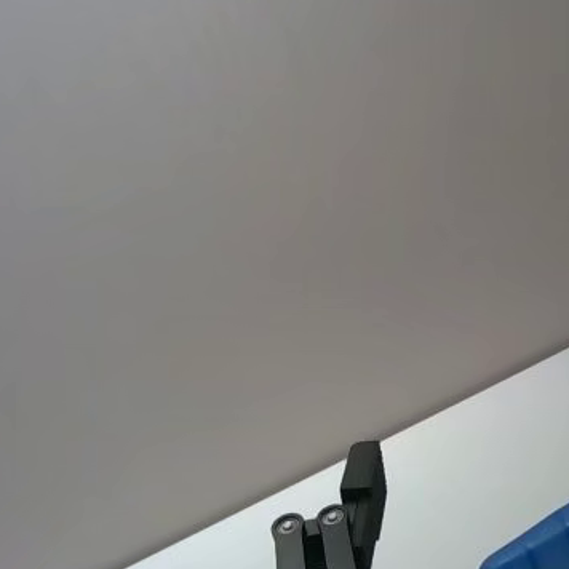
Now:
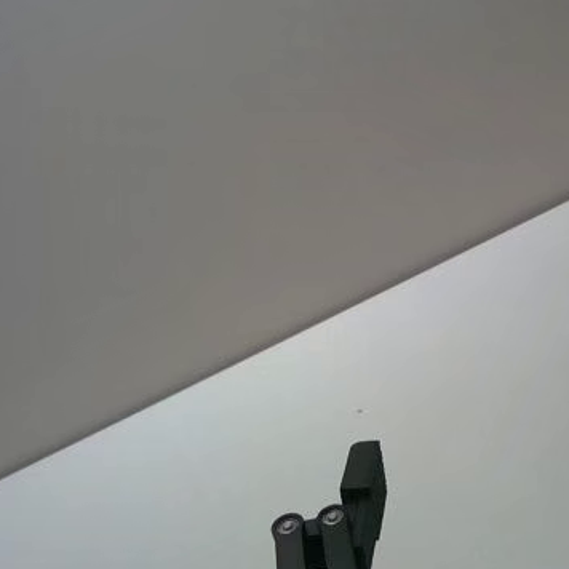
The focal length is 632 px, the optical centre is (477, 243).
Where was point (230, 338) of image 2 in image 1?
[99, 551]
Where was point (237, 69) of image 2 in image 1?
[134, 279]
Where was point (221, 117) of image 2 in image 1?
[113, 324]
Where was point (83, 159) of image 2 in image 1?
out of view
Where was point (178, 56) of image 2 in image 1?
[74, 267]
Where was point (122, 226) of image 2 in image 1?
out of view
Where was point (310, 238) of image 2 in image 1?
[197, 442]
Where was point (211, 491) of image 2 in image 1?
out of view
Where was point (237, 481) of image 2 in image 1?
out of view
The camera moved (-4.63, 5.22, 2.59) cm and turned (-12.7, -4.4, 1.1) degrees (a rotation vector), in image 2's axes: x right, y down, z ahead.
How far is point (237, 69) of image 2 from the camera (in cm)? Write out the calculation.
Match in image 1: (134, 279)
Lens distortion: small
Without the rotation = (134, 279) rotated by (12.7, 4.4, -1.1) degrees = (191, 145)
Shift in y = 145 - 69 = 76 px
Pixels from centre = 145 - 243 = -98 px
Depth = (focal length * move down - pixels from centre * move ahead) / shift = (632 * 5.22 - (-98) * 2.59) / 76 = (3299.04 - (-253.82)) / 76 = 3552.86 / 76 = 46.7 cm
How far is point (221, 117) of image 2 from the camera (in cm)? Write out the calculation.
Match in image 1: (113, 324)
Lens distortion: small
Without the rotation = (113, 324) rotated by (12.7, 4.4, -1.1) degrees = (177, 189)
Shift in y = 189 - 117 = 72 px
Pixels from centre = 189 - 243 = -54 px
Depth = (focal length * move down - pixels from centre * move ahead) / shift = (632 * 5.22 - (-54) * 2.59) / 72 = (3299.04 - (-139.86)) / 72 = 3438.9 / 72 = 47.8 cm
